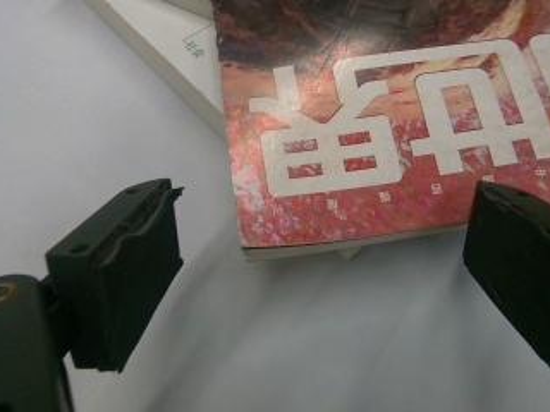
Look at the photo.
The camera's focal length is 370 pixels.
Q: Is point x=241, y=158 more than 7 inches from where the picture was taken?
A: nope
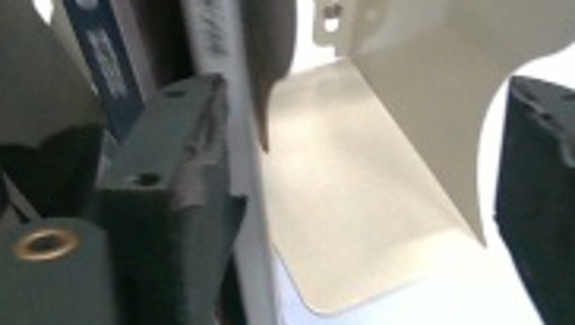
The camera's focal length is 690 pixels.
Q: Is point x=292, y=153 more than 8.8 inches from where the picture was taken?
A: yep
